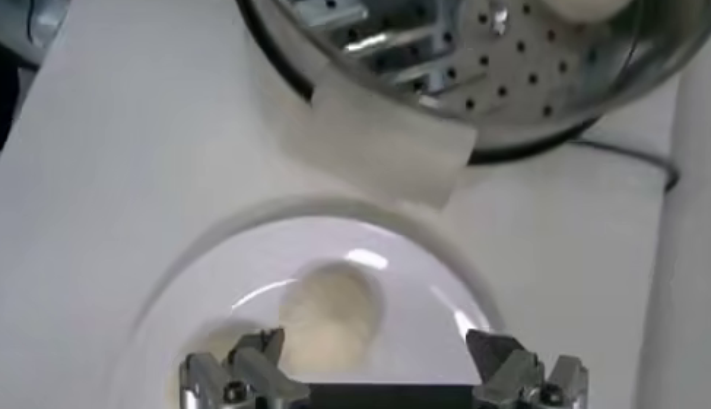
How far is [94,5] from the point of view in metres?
0.44

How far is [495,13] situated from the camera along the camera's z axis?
0.33 m

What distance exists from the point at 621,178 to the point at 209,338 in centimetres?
41.4

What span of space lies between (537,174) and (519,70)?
0.563 ft

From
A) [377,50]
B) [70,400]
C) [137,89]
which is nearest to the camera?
[377,50]

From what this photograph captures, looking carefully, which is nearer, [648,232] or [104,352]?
[104,352]

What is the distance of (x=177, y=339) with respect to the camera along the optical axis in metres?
0.38

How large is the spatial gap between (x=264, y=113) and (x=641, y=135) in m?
0.38

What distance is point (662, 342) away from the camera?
0.44 metres

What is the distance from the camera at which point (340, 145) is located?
0.817 ft

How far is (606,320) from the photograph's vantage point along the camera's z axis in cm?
44.4

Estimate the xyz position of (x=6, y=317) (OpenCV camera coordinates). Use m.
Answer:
(-0.274, 0.089, 0.371)

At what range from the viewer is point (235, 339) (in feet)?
1.27

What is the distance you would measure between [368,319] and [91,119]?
293 mm

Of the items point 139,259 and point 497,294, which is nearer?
point 139,259

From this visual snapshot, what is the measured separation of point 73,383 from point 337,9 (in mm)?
339

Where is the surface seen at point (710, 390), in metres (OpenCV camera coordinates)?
(0.281, 0.148, 0.374)

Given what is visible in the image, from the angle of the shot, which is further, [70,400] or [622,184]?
[622,184]

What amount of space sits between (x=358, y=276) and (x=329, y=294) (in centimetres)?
2.9

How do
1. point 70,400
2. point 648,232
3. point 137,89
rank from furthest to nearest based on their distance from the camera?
1. point 648,232
2. point 137,89
3. point 70,400

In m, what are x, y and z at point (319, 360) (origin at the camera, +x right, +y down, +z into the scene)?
(-0.030, 0.129, 0.396)

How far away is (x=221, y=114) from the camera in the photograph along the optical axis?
43.5 cm

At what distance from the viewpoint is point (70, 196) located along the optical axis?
40.0 centimetres
